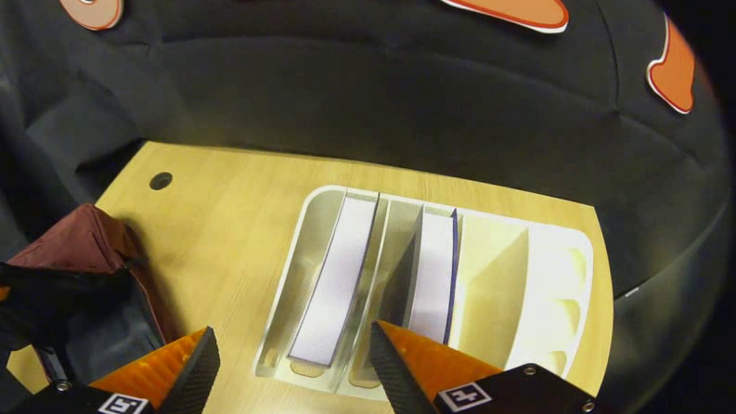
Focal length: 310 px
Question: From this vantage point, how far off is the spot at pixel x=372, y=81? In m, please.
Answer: about 0.342 metres

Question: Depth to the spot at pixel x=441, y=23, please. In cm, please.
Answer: about 24.1 centimetres

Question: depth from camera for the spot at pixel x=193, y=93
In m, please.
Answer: about 0.389 metres

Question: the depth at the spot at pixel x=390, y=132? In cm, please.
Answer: about 45.2 centimetres

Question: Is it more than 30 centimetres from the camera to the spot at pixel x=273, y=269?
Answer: yes

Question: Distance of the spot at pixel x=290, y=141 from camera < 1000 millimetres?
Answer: yes

